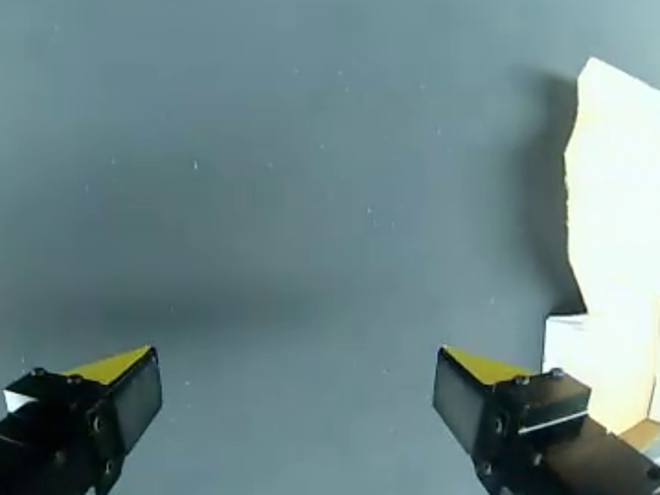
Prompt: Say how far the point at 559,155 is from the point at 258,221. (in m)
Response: 0.231

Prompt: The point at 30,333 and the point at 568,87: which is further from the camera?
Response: point at 568,87

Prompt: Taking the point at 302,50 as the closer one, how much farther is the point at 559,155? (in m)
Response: 0.041

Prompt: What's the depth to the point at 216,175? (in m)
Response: 0.206

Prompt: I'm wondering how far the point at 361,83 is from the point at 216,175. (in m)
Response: 0.105

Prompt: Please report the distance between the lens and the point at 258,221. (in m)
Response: 0.211

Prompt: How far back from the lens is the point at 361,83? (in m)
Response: 0.224

